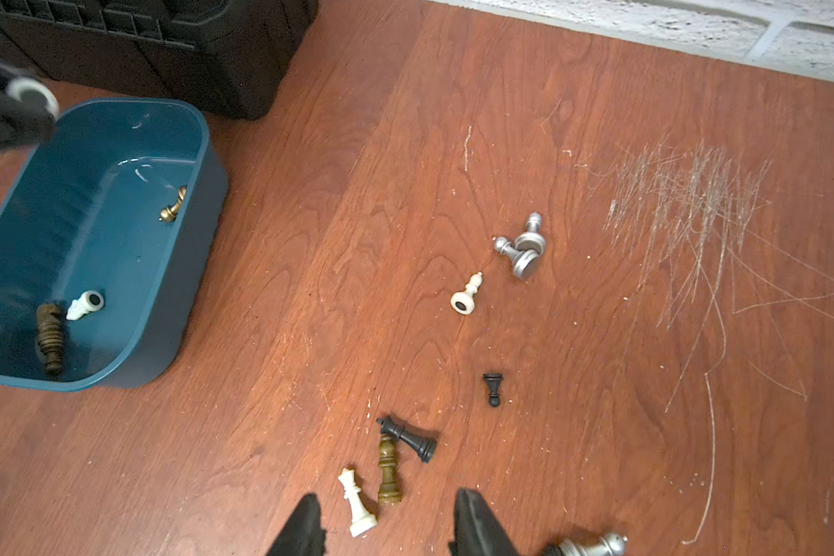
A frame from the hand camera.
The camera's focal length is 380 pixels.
If the white queen and the black pawn seen at 493,387 got mixed up and traded places, where would the white queen sit relative to the black pawn seen at 493,387 afterward, right or left?
right
Relative to the white pawn seen at 468,294, is a rightward gripper move in the camera view a move toward or away from it?
toward
Suppose a robot labels objects in order along a horizontal pass, and the black pawn seen at 493,387 gets an earlier label than the white queen. Did it start at the right or left?
right
With col = 1 - int(2 * x / width), which index would the box seen at 77,231 get, column 0 or column 1?
column 1
If y coordinates were measured upward from the bottom edge of the photo, which of the white pawn seen at 468,294 or the brown bishop would have the larger y?
the white pawn
